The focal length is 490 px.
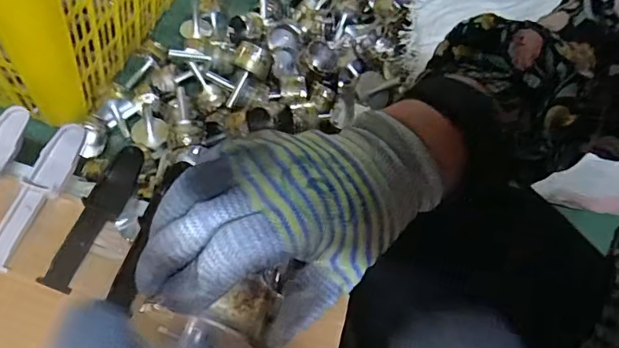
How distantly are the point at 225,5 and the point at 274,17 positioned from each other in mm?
107

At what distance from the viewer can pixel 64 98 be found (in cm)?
75.9

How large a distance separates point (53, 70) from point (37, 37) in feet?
0.214

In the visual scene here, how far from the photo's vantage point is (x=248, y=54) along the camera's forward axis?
77.7cm

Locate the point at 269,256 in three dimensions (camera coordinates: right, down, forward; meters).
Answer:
(-0.017, 0.034, 0.201)

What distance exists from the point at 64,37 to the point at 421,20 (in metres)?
0.522

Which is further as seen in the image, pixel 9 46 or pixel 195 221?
pixel 9 46

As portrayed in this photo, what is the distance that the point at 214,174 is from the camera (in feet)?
0.743

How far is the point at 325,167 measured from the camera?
223 mm

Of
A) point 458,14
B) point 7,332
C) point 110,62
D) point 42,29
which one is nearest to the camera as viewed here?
point 7,332

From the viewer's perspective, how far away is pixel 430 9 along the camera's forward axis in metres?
0.751

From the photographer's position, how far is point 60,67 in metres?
0.718

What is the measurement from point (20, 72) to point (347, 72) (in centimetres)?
51.9

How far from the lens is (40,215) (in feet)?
0.956

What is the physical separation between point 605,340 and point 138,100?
0.705 meters

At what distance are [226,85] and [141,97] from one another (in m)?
0.144

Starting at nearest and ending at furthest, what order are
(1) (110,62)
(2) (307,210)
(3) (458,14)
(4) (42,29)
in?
(2) (307,210)
(4) (42,29)
(3) (458,14)
(1) (110,62)

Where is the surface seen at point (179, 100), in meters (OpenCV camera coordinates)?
(-0.219, -0.123, 0.813)

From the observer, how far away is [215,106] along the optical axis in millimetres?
822

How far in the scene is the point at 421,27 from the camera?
0.749m

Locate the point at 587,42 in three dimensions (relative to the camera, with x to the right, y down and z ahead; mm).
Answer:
(151, -72, 289)

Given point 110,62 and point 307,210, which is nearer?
point 307,210

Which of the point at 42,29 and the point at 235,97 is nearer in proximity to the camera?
the point at 42,29
